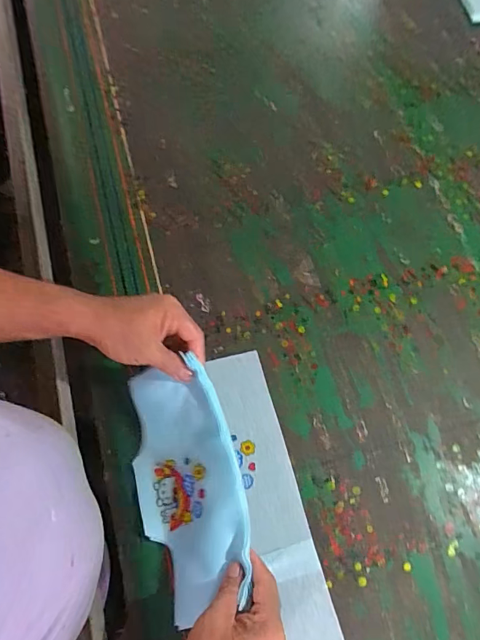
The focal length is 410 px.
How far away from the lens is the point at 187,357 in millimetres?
471

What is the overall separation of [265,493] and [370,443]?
5.88 inches

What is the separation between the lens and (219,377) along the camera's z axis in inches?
21.64

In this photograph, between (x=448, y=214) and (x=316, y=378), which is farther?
(x=448, y=214)

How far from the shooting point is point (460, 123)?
719mm

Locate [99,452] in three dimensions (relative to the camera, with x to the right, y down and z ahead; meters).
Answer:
(-0.180, 0.178, 0.523)

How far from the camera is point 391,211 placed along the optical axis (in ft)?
2.136

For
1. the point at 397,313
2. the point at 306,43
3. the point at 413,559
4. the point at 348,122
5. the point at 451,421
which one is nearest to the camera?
the point at 413,559

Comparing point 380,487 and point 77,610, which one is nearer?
point 77,610

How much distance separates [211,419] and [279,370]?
13.3 centimetres

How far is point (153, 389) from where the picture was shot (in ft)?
1.650

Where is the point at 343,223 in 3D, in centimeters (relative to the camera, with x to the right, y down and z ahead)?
(16.1, -13.7, 65.1)

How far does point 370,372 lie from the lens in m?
0.544

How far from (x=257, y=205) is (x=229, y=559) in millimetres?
505

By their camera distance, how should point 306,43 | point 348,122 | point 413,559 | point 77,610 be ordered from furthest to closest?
point 306,43 → point 348,122 → point 413,559 → point 77,610

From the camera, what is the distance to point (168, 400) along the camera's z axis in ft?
1.620

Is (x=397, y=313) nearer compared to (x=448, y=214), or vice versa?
(x=397, y=313)

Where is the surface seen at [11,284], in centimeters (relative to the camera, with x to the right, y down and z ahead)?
(-22.0, -2.7, 42.4)

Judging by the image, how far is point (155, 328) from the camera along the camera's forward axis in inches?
17.54

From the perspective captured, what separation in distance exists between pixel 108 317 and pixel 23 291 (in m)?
0.082

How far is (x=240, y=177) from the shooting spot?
2.287 ft

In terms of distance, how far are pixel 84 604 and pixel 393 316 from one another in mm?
504

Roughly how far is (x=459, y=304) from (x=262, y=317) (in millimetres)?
283
